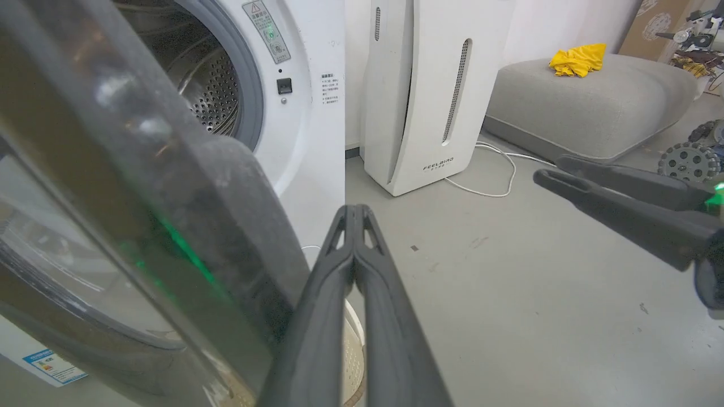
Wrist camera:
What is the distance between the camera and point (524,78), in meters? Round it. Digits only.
1.06

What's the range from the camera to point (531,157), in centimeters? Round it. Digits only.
110

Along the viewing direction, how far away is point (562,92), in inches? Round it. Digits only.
38

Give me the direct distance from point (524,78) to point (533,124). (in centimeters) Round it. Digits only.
18

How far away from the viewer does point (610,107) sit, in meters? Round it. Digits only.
0.85

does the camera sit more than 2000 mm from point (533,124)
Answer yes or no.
No

